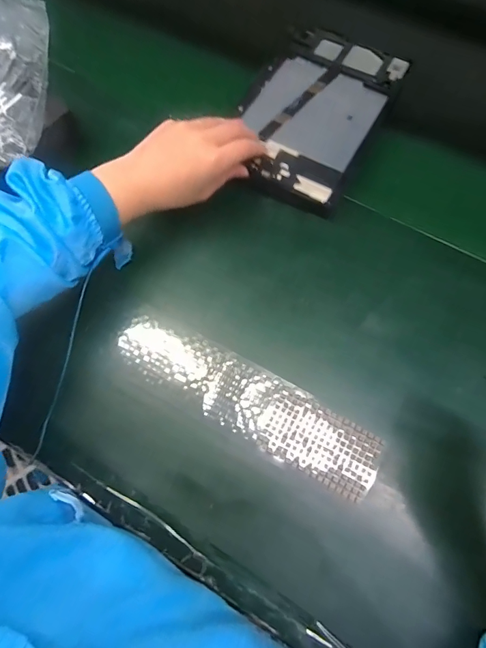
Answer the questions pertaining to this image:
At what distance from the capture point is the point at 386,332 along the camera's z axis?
0.386 meters

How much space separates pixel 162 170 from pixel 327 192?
0.542 feet

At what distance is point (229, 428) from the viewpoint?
35.4 centimetres

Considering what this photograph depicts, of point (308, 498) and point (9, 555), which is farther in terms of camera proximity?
point (308, 498)

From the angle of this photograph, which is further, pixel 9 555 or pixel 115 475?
pixel 115 475

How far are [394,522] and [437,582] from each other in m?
0.056

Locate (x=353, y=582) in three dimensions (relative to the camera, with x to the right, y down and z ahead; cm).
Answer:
(8.9, 20.8, 31.7)

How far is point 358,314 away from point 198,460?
20.8 cm

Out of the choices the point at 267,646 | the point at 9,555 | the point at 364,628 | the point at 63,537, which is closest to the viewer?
the point at 9,555

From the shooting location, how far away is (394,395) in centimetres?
37.2

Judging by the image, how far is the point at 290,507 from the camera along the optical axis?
33.2 cm

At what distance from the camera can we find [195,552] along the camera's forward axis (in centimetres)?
32.6

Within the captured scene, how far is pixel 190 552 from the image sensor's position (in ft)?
1.068

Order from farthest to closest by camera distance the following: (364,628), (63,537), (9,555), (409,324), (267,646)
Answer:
(409,324) > (364,628) > (267,646) > (63,537) > (9,555)

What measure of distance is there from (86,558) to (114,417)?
146 millimetres

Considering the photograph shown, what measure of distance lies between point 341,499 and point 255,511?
2.88 inches

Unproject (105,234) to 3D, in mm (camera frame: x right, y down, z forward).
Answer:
(-124, -80, 355)

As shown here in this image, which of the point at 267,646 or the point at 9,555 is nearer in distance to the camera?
the point at 9,555

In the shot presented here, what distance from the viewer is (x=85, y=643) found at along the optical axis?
0.612ft

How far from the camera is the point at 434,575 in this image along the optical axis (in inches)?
12.75

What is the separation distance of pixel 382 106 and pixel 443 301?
0.758ft

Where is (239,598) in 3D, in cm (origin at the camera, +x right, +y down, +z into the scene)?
(-0.3, 22.0, 31.5)

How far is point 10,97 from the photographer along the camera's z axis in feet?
1.342
